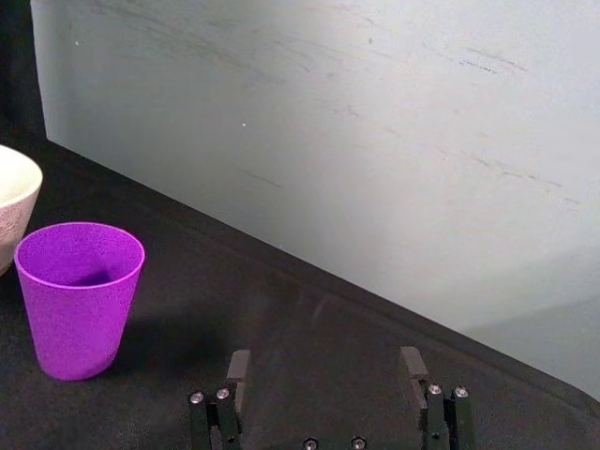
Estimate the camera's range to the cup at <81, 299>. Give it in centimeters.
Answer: 18.2 centimeters
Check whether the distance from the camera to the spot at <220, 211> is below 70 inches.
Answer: Yes
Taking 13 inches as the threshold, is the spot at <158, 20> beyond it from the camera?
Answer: Yes
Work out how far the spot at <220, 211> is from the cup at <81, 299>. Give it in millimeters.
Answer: 631 millimeters
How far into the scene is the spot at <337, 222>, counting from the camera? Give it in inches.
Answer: 28.8 inches
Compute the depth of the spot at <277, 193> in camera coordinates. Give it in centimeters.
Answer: 74.8 centimeters
